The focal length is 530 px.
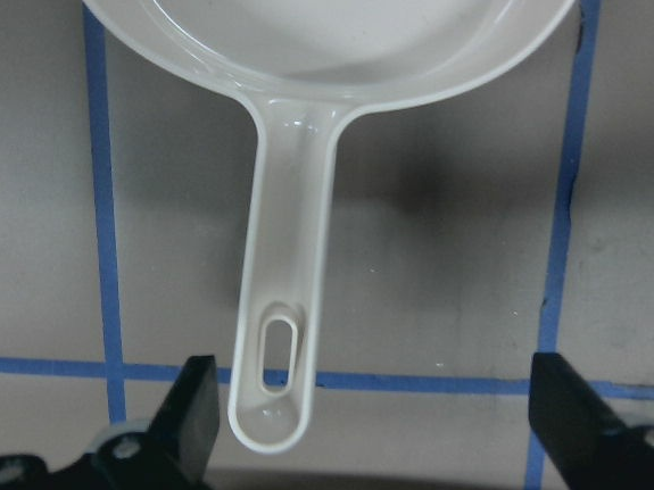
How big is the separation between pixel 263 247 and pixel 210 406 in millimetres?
75

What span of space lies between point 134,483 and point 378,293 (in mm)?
208

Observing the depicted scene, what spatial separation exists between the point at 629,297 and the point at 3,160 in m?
0.337

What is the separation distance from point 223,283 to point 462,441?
0.535 feet

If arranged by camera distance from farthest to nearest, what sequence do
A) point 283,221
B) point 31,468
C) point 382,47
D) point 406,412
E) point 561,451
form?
1. point 406,412
2. point 382,47
3. point 283,221
4. point 561,451
5. point 31,468

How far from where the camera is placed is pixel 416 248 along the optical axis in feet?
0.919

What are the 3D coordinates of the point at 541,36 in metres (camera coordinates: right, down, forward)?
(0.081, -0.078, 0.197)

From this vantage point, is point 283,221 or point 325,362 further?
point 325,362

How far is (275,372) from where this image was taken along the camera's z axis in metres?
0.299

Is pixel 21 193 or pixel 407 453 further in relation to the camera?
pixel 407 453

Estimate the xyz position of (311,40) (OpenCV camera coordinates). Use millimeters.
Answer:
(-8, -98, 253)

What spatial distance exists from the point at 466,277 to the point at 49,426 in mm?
253

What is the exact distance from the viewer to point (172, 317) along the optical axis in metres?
0.293

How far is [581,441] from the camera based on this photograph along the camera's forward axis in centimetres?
11.4

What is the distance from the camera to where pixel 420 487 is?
31.4 cm

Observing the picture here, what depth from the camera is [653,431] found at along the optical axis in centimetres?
9.8

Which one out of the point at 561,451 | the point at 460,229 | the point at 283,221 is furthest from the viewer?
the point at 460,229

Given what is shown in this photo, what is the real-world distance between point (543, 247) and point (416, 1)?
0.139 meters

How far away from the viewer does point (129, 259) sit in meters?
0.286

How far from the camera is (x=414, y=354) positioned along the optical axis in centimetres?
29.4

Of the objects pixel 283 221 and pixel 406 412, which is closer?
pixel 283 221

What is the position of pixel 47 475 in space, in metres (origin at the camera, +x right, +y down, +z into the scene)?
(-0.050, 0.041, 0.097)

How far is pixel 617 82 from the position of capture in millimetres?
258
